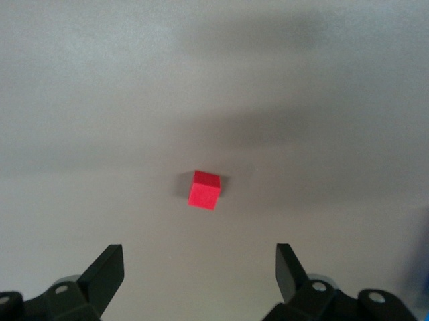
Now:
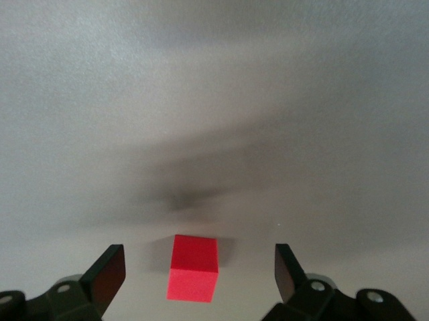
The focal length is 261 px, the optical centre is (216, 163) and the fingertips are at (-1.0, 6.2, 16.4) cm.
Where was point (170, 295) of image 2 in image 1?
[190, 203]
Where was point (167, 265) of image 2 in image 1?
[187, 188]
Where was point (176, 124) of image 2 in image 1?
[207, 103]
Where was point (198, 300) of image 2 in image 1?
[206, 207]
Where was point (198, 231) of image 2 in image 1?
[209, 169]
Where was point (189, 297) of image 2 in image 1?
[201, 205]
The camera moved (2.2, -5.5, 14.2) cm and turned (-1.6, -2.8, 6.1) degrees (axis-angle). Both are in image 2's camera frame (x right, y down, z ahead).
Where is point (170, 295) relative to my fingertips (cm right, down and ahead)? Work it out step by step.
Match in image 1: (190, 203)
Lens distortion: small
With the camera's turn undone = (190, 203) rotated by (1.6, 2.8, -6.1) degrees = (207, 197)
Disparity in y = 197 - 295 = -98 px
Pixels from centre = 197 - 163 = 34 px
Depth = (focal length × move down - pixels from centre × move ahead) / disparity = (261 × (-5.5) - 34 × 14.2) / (-98) = (-1435.5 - 482.8) / (-98) = -1918.3 / (-98) = 19.6 cm
Right of the camera ≈ -3.5 cm
Down from the camera ≈ 10.1 cm
From the fingertips = (right, down, depth) - fingertips = (-3.5, 10.1, 19.6) - (-1.0, 6.2, 16.4) = (-2.5, 3.9, 3.2) cm
Between the fingers? no
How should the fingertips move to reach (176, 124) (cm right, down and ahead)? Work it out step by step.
Match in image 1: (207, 103)
Lens distortion: small
With the camera's turn undone = (207, 103) rotated by (1.6, 2.8, -6.1) degrees = (213, 96)
Disparity in x = 213 - 176 = 37 px
Pixels from centre = 213 - 216 = -3 px
Depth = (focal length × move right - pixels from centre × move ahead) / disparity = (261 × 2.2 - (-3) × 14.2) / 37 = (574.2 - (-42.6)) / 37 = 616.8 / 37 = 16.7 cm
Right of the camera = (x - centre x) × depth / focal length = (176 - 216) × 16.7 / 261 = -2.6 cm
Down from the camera = (y - centre y) × depth / focal length = (124 - 163) × 16.7 / 261 = -2.5 cm
From the fingertips = (right, down, depth) - fingertips = (-2.6, -2.5, 16.7) - (-1.0, 6.2, 16.4) = (-1.6, -8.7, 0.3) cm
Between the fingers? no
